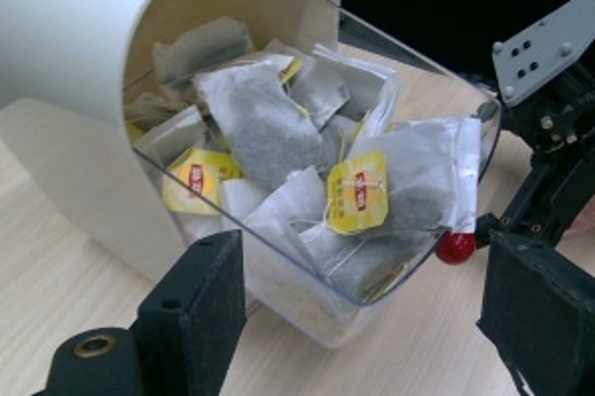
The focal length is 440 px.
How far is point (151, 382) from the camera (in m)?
0.071
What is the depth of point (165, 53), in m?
0.216
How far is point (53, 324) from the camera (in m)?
0.292
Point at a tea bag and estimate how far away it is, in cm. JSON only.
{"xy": [272, 135], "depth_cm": 18.7}
